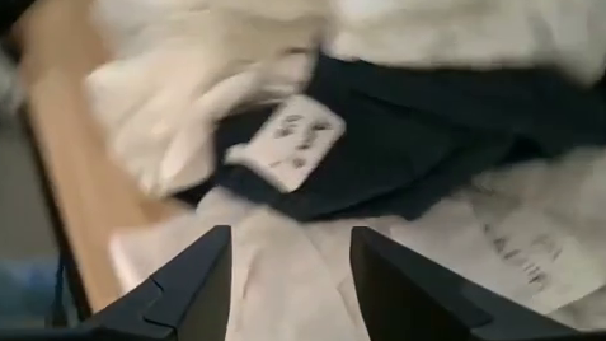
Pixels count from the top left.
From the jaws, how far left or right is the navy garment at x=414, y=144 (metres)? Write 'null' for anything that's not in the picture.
right 0.069 meters
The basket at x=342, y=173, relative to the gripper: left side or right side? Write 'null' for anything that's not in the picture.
null
